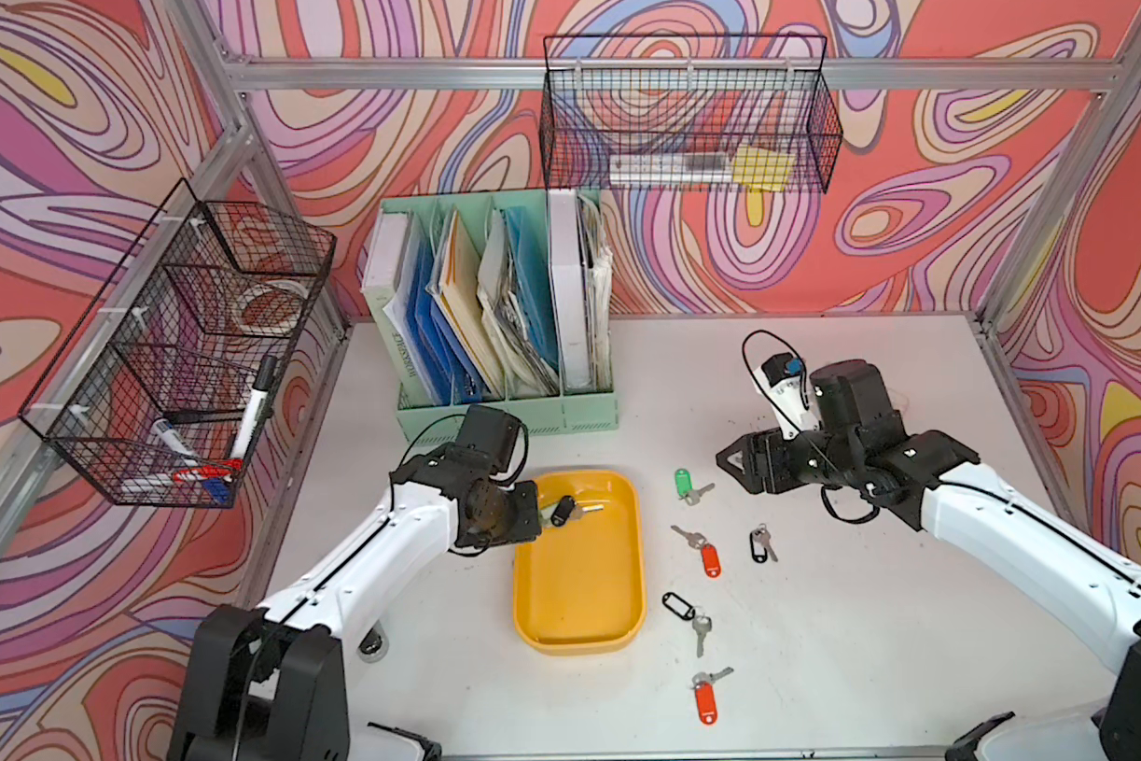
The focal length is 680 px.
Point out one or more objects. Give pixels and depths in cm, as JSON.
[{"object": "key with black white tag", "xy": [671, 600], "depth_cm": 90.3}, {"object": "white binder in rack", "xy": [568, 289], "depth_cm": 95.4}, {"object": "yellow sticky note pad", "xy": [754, 166], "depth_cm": 93.1}, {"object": "green file organizer rack", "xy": [493, 308], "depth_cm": 93.3}]
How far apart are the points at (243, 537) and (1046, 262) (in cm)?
130.8
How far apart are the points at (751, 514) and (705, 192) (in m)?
0.505
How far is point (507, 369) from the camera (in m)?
1.036
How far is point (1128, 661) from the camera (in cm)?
42.6
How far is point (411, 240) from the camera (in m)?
0.979
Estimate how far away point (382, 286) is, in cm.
89.5
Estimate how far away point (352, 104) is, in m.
0.960
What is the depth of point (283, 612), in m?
0.454
